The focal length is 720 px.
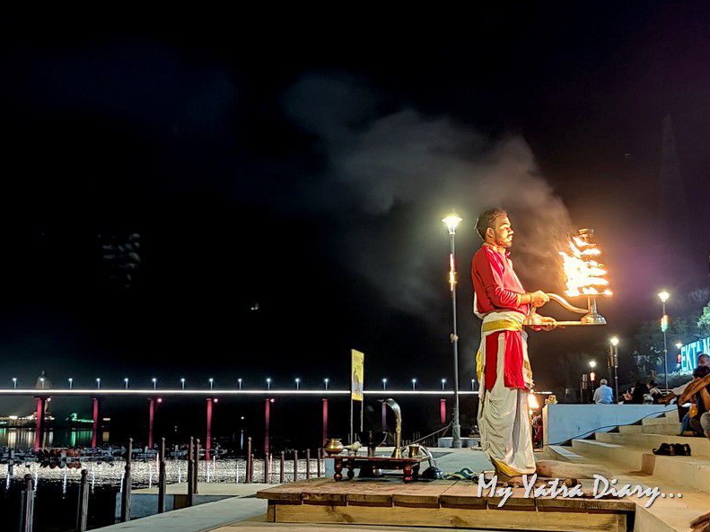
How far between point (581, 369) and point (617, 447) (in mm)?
47813

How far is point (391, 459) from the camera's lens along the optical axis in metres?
7.19

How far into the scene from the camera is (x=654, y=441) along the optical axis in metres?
9.99

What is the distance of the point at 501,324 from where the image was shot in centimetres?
659

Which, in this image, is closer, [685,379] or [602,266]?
[602,266]

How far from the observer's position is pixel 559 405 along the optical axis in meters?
18.2

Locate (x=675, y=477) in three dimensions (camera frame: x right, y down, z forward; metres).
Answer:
(3.00, 1.98, 6.70)

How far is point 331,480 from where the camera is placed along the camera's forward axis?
25.0 ft

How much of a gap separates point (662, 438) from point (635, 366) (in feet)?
189

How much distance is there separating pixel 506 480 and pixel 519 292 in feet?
5.69

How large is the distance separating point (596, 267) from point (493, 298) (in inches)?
42.7

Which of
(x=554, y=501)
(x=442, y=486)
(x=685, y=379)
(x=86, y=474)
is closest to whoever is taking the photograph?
(x=554, y=501)

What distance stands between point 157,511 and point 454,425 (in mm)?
8523

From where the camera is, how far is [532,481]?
5.96 metres

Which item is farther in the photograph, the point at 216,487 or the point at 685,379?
the point at 685,379

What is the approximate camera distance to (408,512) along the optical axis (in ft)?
19.3

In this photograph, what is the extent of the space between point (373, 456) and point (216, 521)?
1.81m

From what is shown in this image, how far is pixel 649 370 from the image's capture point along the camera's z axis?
6136cm

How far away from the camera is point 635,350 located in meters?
62.5

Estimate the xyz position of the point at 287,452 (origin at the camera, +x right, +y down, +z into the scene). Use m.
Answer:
(-5.66, 15.72, 60.19)

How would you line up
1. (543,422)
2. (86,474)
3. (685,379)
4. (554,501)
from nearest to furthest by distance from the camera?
(554,501)
(86,474)
(543,422)
(685,379)

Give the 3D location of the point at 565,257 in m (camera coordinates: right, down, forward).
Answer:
(2.08, -0.09, 7.07)

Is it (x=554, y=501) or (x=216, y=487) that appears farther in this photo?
(x=216, y=487)
